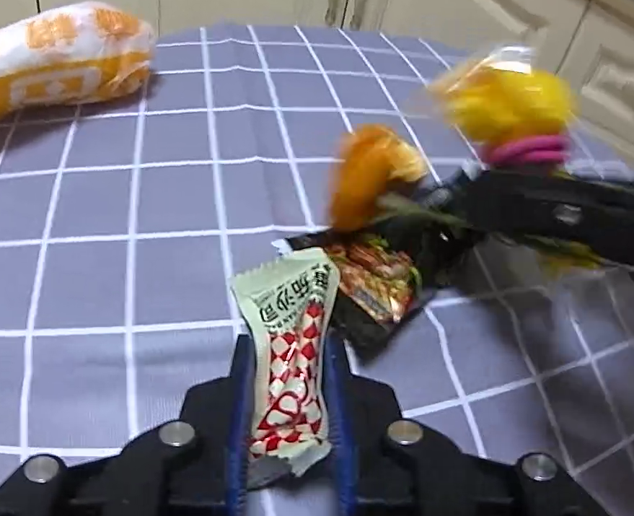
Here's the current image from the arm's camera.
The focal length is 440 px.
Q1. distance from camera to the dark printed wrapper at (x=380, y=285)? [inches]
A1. 5.4

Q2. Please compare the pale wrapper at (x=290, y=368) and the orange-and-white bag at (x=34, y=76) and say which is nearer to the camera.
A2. pale wrapper

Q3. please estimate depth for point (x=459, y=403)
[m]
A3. 0.134

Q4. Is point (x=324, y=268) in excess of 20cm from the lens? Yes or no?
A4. no

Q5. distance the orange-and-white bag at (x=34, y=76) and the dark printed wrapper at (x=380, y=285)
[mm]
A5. 167

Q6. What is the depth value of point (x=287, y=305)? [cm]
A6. 12.4

